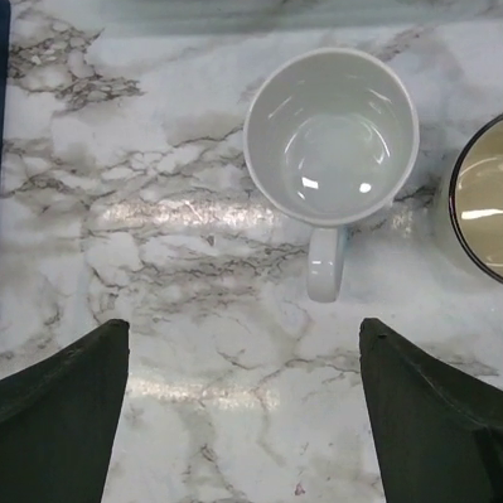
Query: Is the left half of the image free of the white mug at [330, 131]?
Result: Yes.
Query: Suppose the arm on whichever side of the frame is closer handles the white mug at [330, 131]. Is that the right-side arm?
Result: Yes.
